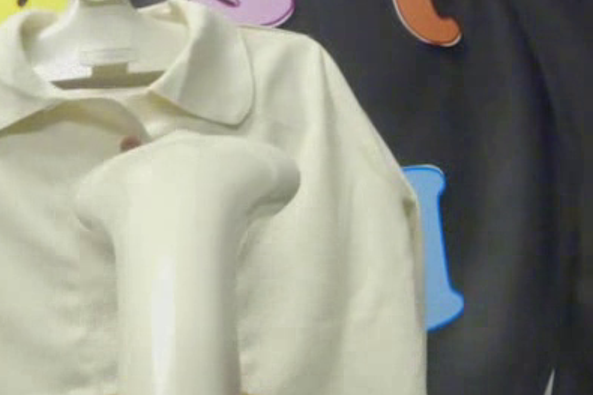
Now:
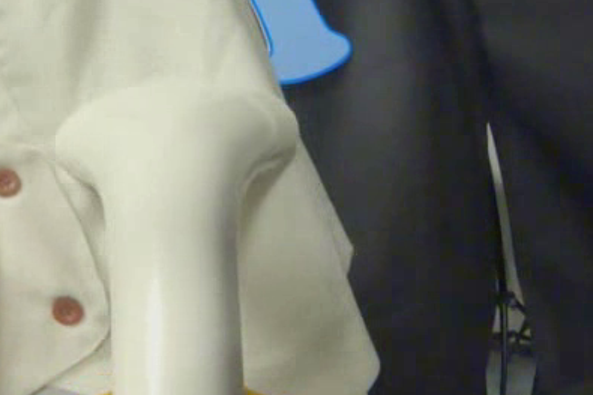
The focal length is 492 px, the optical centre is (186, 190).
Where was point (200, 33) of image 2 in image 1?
out of view
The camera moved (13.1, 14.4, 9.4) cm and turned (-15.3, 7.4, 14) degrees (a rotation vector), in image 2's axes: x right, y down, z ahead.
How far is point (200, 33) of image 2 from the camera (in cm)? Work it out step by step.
Same point in image 1: out of view, so can't triangulate
Depth ≈ 25.7 cm
